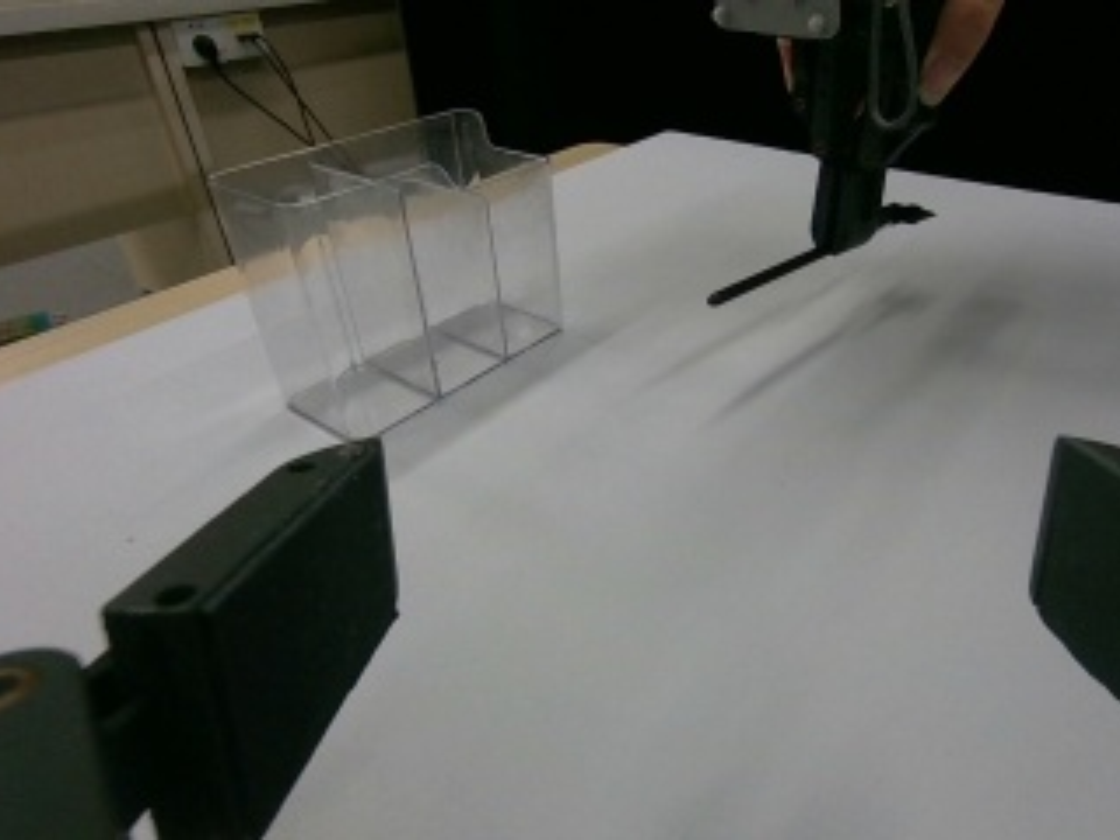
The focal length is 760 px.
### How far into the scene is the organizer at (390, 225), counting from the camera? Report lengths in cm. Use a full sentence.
The organizer at (390, 225) has a depth from the camera of 28.2 centimetres.

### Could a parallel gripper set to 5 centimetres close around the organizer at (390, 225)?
nope

